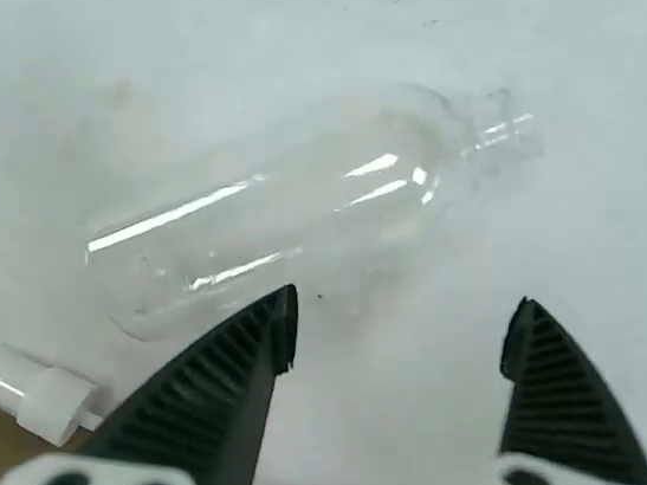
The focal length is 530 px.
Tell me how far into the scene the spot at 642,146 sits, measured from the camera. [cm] Approx. 14.2 cm.
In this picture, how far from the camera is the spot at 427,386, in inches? Approx. 7.1 in.
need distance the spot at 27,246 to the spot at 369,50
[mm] Approx. 120 mm.
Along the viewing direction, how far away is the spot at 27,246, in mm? Approx. 168 mm.
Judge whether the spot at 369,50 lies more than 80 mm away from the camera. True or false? True.
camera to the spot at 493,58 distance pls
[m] Approx. 0.137 m.
